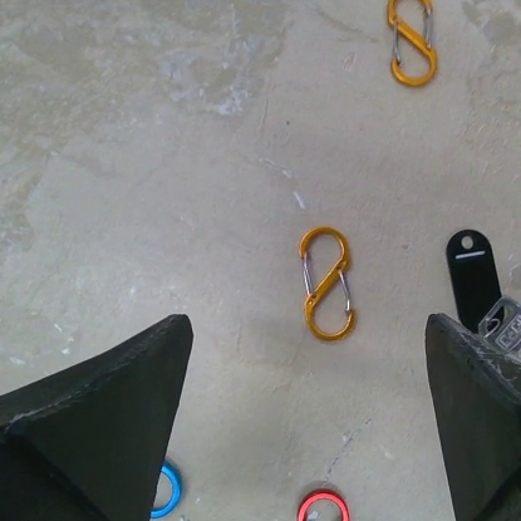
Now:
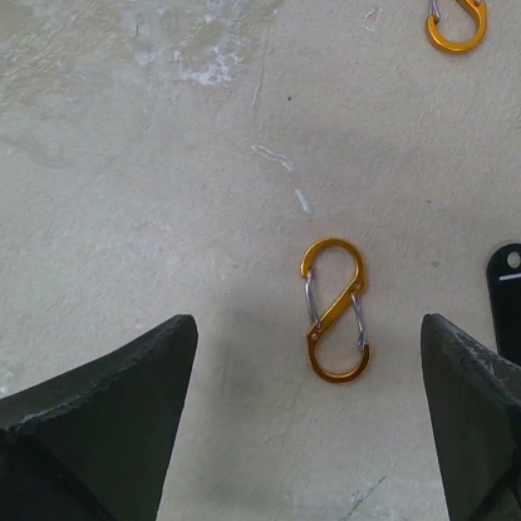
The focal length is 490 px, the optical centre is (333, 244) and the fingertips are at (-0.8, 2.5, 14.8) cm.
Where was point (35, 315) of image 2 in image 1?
[91, 292]
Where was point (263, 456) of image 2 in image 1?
[271, 403]
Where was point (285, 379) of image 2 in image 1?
[288, 340]
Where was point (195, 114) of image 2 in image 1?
[216, 136]
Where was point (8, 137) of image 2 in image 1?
[73, 156]
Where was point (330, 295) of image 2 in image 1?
[322, 272]
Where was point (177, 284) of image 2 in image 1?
[202, 266]
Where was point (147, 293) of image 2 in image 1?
[179, 273]
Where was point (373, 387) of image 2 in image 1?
[359, 344]
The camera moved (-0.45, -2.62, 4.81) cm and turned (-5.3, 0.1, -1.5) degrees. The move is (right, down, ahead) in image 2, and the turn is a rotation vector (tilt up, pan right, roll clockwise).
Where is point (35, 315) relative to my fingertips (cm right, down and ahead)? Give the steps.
In image 1: (91, 292)
Lens distortion: small
With the camera's turn undone = (91, 292) rotated by (5.3, -0.1, 1.5) degrees = (90, 240)
Shift in y = 240 - 315 = -75 px
Pixels from centre = 240 - 244 = -4 px
Depth = (focal length * move down - pixels from centre * move ahead) / shift = (490 * (-2.62) - (-4) * 4.81) / (-75) = (-1283.8 - (-19.24)) / (-75) = -1264.56 / (-75) = 16.9 cm
Right of the camera: about -10.5 cm
Down from the camera: about 2.5 cm
From the fingertips = (right, down, depth) - fingertips = (-10.5, 2.5, 16.9) - (-0.8, 2.5, 14.8) = (-9.7, 0.0, 2.1) cm
Between the fingers? no
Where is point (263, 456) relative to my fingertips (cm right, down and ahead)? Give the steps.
In image 1: (271, 403)
Lens distortion: small
With the camera's turn undone = (271, 403) rotated by (5.3, -0.1, 1.5) degrees = (268, 353)
Shift in y = 353 - 456 = -103 px
Pixels from centre = 353 - 244 = 109 px
Depth = (focal length * move down - pixels from centre * move ahead) / shift = (490 * (-2.62) - 109 * 4.81) / (-103) = (-1283.8 - 524.29) / (-103) = -1808.09 / (-103) = 17.6 cm
Right of the camera = (x - centre x) * depth / focal length = (263 - 333) * 17.6 / 490 = -2.5 cm
Down from the camera = (y - centre y) * depth / focal length = (456 - 244) * 17.6 / 490 = 7.6 cm
From the fingertips = (right, down, depth) - fingertips = (-2.5, 7.6, 17.6) - (-0.8, 2.5, 14.8) = (-1.7, 5.1, 2.8) cm
Between the fingers? no
